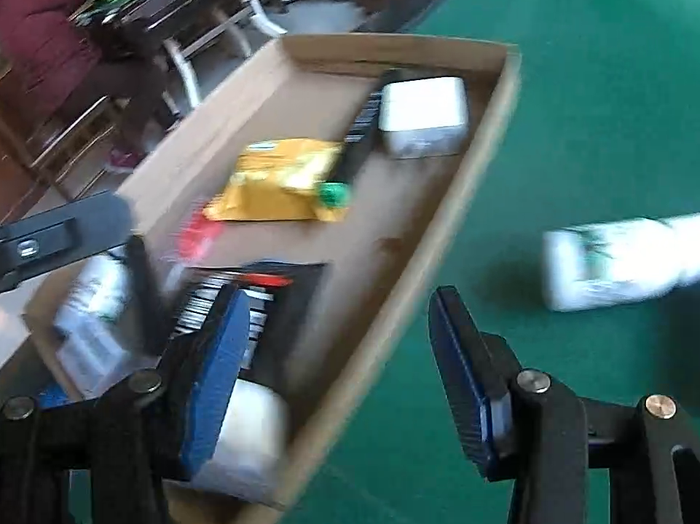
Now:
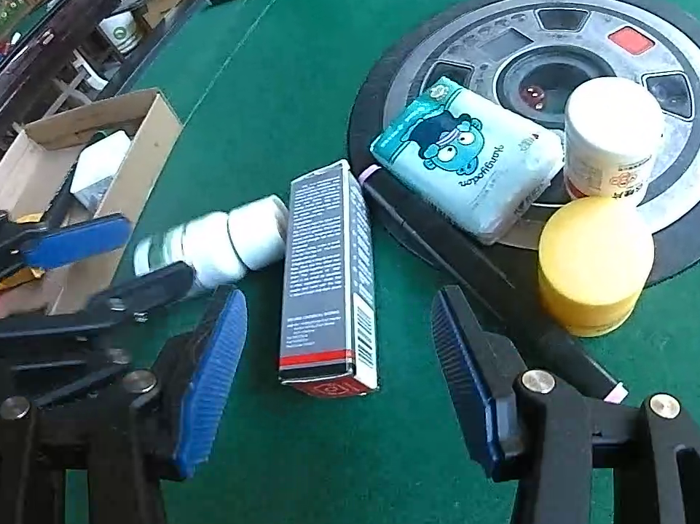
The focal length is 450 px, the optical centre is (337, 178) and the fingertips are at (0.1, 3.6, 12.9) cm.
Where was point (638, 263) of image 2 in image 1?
out of view
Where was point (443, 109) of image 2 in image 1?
out of view
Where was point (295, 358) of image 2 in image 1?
out of view
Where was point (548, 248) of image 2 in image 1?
out of view
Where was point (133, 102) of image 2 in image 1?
[478, 51]
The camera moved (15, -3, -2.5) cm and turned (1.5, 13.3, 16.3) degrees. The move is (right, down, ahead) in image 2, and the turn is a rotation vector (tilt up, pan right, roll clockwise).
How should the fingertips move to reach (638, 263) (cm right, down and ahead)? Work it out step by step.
Same point in image 1: out of view, so can't triangulate
Estimated depth: about 11.2 cm
Right of the camera: about 9.1 cm
Down from the camera: about 2.6 cm
From the fingertips = (right, down, depth) - fingertips = (9.1, 2.6, 11.2) - (0.1, 3.6, 12.9) = (9.0, -1.0, -1.7) cm
Would the fingertips close on that exact spot? no
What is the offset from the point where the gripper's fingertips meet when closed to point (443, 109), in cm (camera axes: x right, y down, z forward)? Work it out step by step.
Same point in image 1: out of view, so can't triangulate
Estimated depth: about 20.2 cm
Right of the camera: about 4.9 cm
Down from the camera: about -3.2 cm
From the fingertips = (right, down, depth) - fingertips = (4.9, -3.2, 20.2) - (0.1, 3.6, 12.9) = (4.8, -6.8, 7.3) cm
Would the fingertips close on that exact spot? no
